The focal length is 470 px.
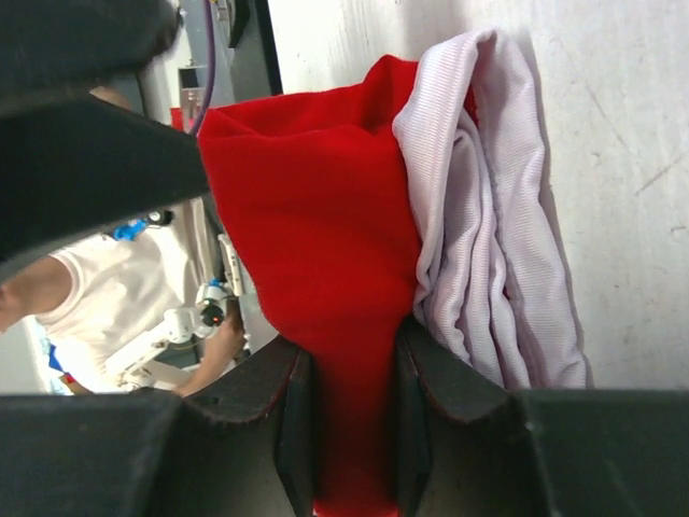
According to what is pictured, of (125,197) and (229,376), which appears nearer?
(229,376)

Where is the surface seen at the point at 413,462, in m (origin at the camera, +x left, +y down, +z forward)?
(-0.013, 0.037, 0.083)

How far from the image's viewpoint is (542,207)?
0.089 meters

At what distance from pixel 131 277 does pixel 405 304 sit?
118.9 cm

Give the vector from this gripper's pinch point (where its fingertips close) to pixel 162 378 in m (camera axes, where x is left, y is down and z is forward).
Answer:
(0.412, 0.252, 0.916)

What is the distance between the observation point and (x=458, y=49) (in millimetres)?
89

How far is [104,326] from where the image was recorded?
112.1cm

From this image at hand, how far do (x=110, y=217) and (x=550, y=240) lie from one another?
5.28 inches

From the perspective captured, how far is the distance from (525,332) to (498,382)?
0.012 m

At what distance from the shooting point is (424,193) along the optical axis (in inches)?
3.86

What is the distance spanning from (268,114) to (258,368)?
0.059m

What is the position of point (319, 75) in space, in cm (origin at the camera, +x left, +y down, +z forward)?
(1.0, -7.7, 19.9)

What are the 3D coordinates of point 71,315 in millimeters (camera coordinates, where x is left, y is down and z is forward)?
(638, 132, 1117)

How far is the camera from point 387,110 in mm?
112

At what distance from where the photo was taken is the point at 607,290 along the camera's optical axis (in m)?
0.077

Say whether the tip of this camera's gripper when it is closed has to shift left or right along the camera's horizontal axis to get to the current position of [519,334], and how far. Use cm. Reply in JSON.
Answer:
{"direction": "right", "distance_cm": 3.4}

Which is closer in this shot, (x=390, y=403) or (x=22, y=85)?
(x=22, y=85)

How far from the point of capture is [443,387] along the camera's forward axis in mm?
80

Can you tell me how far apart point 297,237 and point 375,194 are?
1.9cm

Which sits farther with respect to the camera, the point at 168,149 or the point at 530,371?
the point at 168,149

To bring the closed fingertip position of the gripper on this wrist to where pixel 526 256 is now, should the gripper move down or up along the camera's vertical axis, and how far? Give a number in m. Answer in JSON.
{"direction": "up", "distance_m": 0.018}

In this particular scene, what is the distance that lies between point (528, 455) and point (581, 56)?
0.216 ft

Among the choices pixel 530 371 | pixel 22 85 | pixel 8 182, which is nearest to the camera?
pixel 22 85

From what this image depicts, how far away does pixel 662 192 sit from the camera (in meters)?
0.065

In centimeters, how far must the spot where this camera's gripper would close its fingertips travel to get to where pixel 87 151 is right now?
10.3

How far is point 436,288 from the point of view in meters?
0.105

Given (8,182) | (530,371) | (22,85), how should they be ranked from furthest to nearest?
(8,182) > (530,371) > (22,85)
